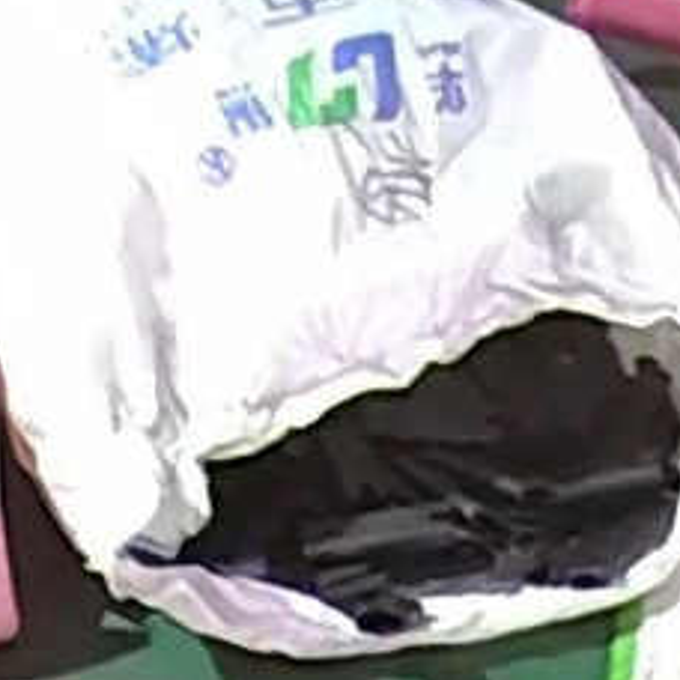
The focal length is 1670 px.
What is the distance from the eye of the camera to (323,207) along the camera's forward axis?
2.772 feet

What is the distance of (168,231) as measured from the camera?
2.813 feet

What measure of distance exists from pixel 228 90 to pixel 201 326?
0.123 meters

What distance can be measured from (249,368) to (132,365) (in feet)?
0.194

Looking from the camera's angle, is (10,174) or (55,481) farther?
(10,174)

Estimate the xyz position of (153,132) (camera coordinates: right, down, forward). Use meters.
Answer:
(-0.095, -0.105, 0.859)

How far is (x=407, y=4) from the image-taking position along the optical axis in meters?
0.946

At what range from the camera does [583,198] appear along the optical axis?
0.910 metres

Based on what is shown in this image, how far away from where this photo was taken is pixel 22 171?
0.941 metres

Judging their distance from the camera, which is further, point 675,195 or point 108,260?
point 675,195

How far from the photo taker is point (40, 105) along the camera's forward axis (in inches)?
37.52

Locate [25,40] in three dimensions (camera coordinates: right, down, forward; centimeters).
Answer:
(-19.0, -18.0, 101.9)

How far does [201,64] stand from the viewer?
0.894m

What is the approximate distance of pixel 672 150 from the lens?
930 mm

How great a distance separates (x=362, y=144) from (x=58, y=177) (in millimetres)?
168

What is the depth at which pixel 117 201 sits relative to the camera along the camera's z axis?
0.855 metres

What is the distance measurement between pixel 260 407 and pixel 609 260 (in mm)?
199

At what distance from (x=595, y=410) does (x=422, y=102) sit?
221 millimetres

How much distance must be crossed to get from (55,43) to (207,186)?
19.3 centimetres

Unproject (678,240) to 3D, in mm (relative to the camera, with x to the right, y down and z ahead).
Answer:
(179, -52, 896)
